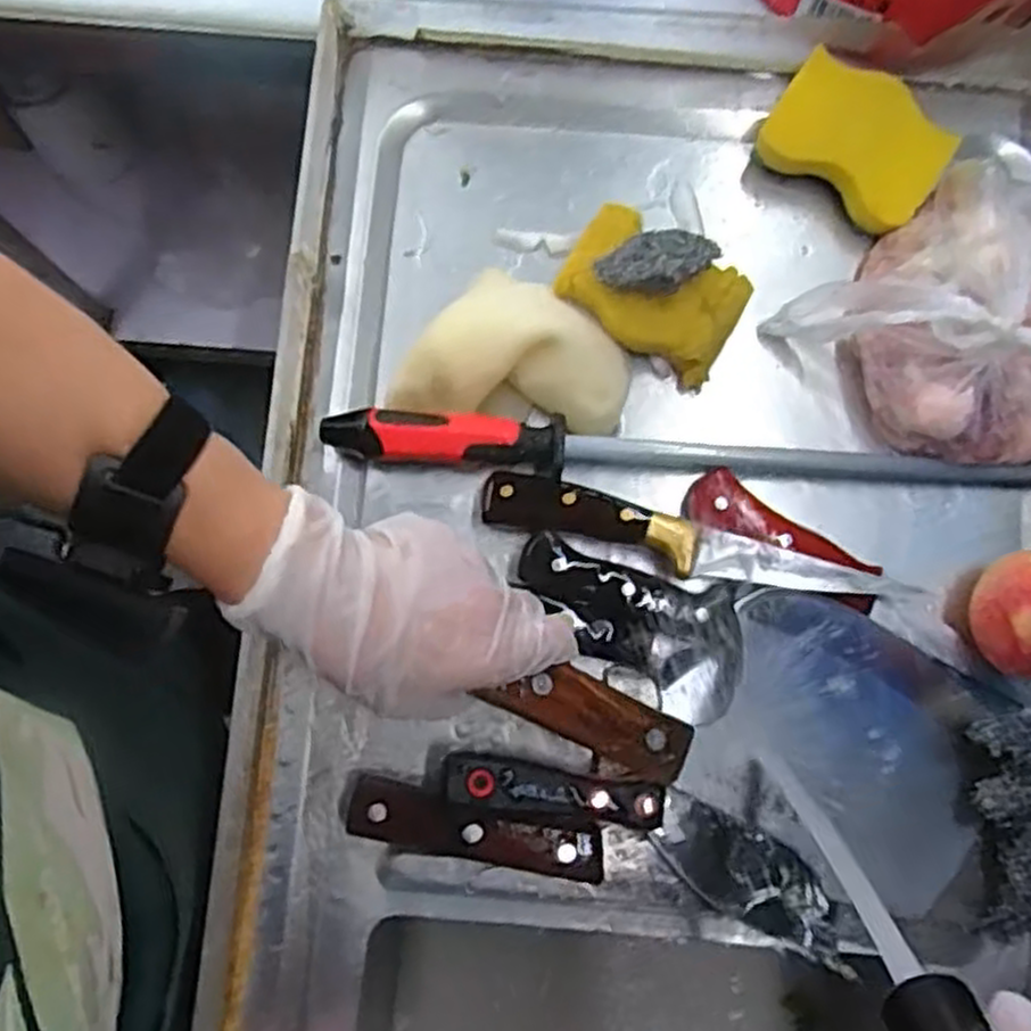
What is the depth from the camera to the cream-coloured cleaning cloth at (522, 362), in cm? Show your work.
Edge pixels: (407, 352), (630, 381)
Physical size across the line of sight: about 13.2 cm
Apparent size = sqrt((630 - 407)^2 + (381 - 352)^2) = 225 px
Focal length: about 890 px
Depth = focal length * physical size / apparent size = 890 * 13.2 / 225 = 52.2 cm
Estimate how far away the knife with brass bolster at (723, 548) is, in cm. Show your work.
Edge pixels: (484, 482), (909, 597)
Physical size across the line of sight: about 24.5 cm
Apparent size = sqrt((909 - 484)^2 + (597 - 482)^2) = 440 px
Depth = focal length * physical size / apparent size = 890 * 24.5 / 440 = 49.6 cm
